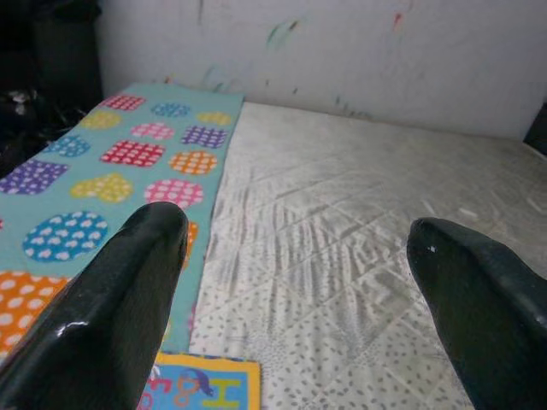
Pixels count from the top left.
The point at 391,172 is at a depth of one thousand nineteen millimetres.
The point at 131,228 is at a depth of eighty-two millimetres.
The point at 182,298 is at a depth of five hundred twenty-nine millimetres.
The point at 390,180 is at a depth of nine hundred seventy-five millimetres.
